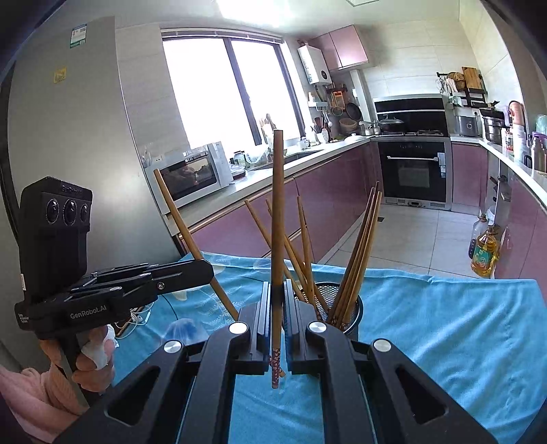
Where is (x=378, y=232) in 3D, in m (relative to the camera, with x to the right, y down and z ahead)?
(0.959, -0.039, 1.778)

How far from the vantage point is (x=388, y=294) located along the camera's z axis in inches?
11.91

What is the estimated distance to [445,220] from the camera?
5.123ft

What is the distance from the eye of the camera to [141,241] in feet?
1.881

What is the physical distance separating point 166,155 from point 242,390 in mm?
1347

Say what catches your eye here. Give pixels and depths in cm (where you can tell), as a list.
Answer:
- leaning chopsticks [359,260]: 21.1 cm
- thin white cable [137,319]
- black round wire-mesh holder [355,321]

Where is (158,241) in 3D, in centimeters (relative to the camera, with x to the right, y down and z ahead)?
(-38.3, 1.7, 61.8)

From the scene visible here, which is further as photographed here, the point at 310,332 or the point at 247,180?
the point at 247,180

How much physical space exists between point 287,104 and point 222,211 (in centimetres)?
185.9

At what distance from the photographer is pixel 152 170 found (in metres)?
0.806

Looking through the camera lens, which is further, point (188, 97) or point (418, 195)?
point (418, 195)

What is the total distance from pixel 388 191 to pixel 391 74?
154.8cm

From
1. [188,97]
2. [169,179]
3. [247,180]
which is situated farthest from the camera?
[188,97]

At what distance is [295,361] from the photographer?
67mm

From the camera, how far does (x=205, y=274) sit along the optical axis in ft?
0.473

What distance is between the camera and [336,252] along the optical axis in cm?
168.6

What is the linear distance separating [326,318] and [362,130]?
8.727 feet

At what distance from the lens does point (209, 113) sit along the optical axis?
4.651 feet
